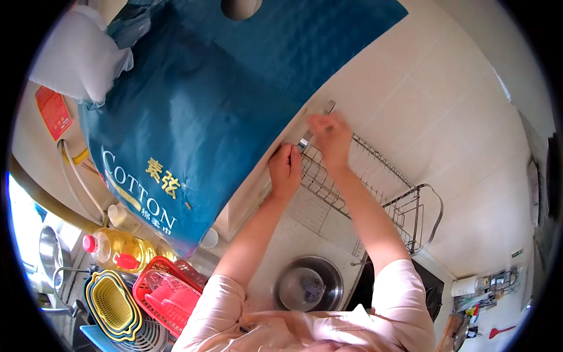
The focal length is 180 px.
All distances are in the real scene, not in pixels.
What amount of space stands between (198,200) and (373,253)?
319 mm

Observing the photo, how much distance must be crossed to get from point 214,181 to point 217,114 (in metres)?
0.027

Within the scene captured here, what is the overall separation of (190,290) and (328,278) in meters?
0.418

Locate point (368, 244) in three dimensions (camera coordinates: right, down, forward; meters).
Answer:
(0.153, 0.119, 0.290)

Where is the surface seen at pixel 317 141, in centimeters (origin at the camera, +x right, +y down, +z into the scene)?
(6.0, -7.0, 32.3)

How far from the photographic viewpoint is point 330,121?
0.991 feet

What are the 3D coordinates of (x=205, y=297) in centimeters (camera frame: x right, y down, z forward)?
(-13.5, 20.1, 23.6)

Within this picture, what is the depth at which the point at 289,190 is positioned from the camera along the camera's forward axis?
0.333 m

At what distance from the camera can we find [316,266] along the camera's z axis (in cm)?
53.0

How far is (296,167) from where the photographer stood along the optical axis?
32.6 cm

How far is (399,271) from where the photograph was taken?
0.719 ft

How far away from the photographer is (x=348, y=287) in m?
0.555

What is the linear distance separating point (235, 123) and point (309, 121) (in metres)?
0.289

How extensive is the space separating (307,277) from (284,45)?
559 millimetres

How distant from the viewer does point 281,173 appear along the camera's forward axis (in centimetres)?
33.0

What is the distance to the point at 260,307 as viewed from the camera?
448 mm

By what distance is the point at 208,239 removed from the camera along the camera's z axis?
0.453 meters
